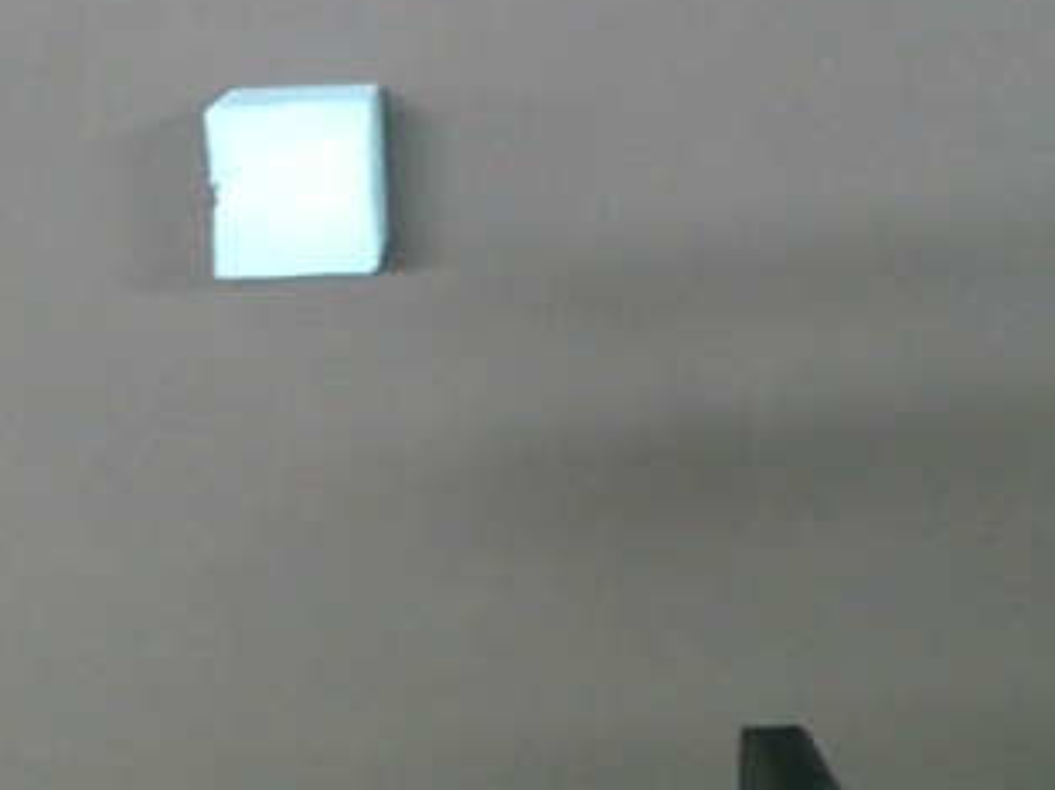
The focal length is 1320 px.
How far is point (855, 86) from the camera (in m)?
0.521
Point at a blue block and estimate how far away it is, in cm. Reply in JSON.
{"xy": [290, 151], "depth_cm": 46.9}
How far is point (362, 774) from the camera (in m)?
0.609
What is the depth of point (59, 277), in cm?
54.5
